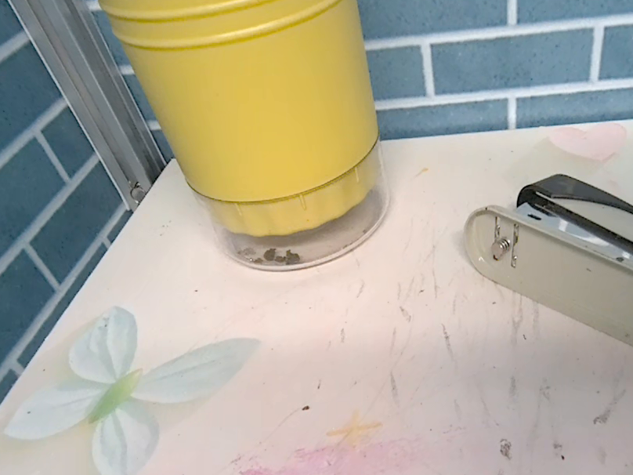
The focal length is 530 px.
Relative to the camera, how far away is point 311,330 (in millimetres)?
274

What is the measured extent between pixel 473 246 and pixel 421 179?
98 mm

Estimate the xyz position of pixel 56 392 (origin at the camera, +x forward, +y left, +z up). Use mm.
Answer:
(292, 126, -75)

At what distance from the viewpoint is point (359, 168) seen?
30.3cm

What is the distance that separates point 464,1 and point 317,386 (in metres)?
0.256

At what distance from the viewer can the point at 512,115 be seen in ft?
1.283

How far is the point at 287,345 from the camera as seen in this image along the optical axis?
27.1 centimetres

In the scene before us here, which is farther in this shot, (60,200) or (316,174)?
(60,200)

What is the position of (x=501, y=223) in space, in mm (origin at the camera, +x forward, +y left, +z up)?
(251, -91, 7)

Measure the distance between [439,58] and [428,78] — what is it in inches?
0.58

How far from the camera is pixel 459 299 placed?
26.3 cm

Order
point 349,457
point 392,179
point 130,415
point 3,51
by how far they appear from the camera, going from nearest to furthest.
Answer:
point 349,457, point 130,415, point 392,179, point 3,51

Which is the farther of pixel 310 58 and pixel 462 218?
pixel 462 218

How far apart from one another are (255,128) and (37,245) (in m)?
0.226

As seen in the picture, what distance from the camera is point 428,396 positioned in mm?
221

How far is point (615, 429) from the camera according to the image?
0.181 m

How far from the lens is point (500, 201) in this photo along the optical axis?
12.57 inches

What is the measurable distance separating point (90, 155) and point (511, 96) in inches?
12.84

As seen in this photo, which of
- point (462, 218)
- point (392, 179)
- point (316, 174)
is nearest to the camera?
point (316, 174)

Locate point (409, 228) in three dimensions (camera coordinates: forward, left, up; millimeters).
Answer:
(322, -57, 4)

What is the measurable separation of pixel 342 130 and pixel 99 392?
0.171m

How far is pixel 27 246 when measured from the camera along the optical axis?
16.44 inches

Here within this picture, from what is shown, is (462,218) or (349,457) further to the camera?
(462,218)
